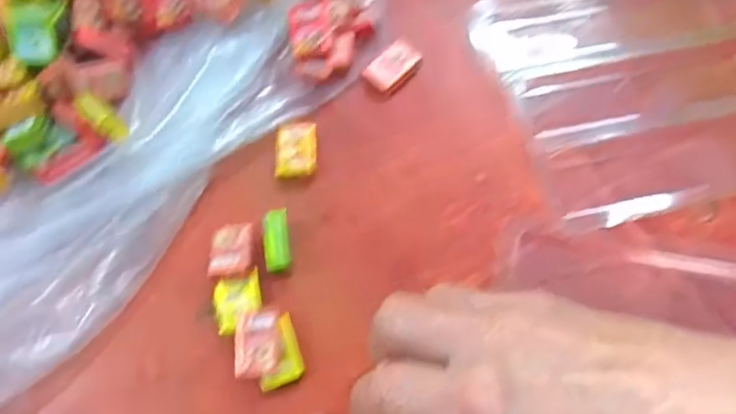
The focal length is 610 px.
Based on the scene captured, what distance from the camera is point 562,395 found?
0.582ft

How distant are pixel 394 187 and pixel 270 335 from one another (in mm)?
88

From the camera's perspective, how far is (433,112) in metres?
0.29

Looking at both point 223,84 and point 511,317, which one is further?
point 223,84

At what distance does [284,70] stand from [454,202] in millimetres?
106

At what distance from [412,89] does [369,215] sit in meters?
0.07

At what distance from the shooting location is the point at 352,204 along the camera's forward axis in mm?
282

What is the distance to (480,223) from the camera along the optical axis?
276 mm

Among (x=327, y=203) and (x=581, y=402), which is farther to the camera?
(x=327, y=203)

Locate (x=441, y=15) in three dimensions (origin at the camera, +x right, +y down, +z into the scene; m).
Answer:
(0.036, -0.095, 0.298)

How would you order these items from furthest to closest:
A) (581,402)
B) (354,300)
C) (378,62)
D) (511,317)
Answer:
(378,62)
(354,300)
(511,317)
(581,402)

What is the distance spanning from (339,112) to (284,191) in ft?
0.16

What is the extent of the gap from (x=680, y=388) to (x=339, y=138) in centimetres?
17.8

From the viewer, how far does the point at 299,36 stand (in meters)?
0.28

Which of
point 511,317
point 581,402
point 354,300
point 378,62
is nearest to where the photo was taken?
point 581,402

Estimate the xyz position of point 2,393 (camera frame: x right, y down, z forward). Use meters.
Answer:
(-0.147, 0.075, 0.250)

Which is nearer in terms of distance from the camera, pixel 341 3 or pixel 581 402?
pixel 581 402

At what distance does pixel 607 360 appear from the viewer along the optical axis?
0.18 m

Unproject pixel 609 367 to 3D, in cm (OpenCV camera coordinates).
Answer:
(7.3, 4.8, 18.0)

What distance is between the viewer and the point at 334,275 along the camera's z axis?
0.27 m

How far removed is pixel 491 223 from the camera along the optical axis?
27.5 centimetres

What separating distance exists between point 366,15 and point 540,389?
0.20 m

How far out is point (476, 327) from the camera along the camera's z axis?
0.20m
